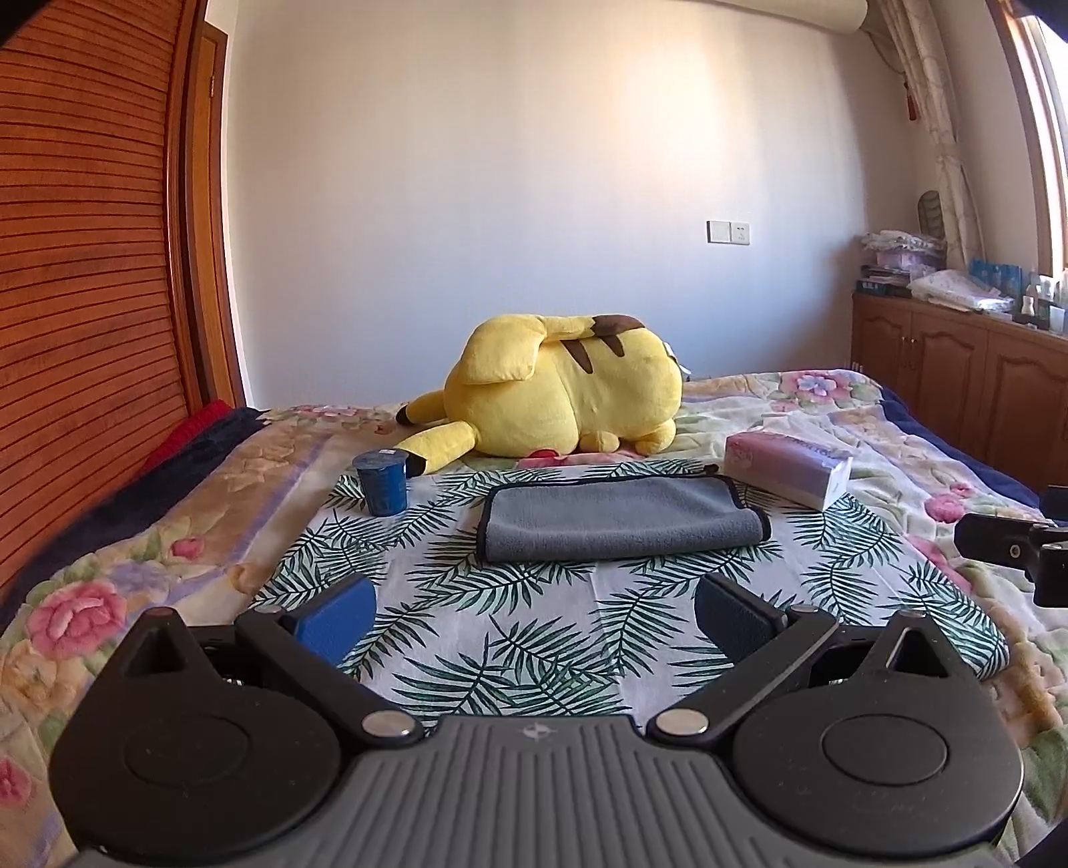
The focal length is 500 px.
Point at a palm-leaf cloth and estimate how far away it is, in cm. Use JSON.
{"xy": [535, 641], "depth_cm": 35.8}
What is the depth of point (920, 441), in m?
0.74
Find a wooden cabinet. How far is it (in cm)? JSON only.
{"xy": [962, 374], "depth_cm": 109.5}
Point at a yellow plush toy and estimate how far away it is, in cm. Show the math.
Location: (568, 394)
Endpoints: (531, 315), (542, 448)
Size in the image = √((542 − 531)² + (448 − 315)²) = 133 px
Physical size ≈ 20.9 cm
Depth = focal length × physical size / size in the image = 500 × 20.9 / 133 = 78.6 cm
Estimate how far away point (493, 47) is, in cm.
130.6
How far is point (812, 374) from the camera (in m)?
1.05
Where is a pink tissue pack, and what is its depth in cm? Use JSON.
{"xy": [791, 468], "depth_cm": 53.6}
